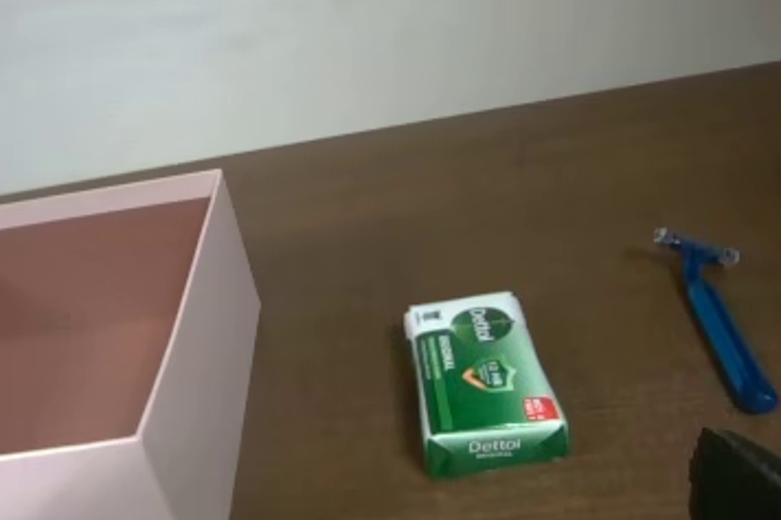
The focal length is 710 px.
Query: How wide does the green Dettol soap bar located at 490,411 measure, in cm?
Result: 5.2 cm, roughly.
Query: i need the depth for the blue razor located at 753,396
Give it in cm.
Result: Close to 29.3 cm.
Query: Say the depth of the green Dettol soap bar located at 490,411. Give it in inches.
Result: Somewhere near 11.4 in.
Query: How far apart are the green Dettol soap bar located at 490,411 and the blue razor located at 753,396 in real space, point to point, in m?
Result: Estimated: 0.111 m.
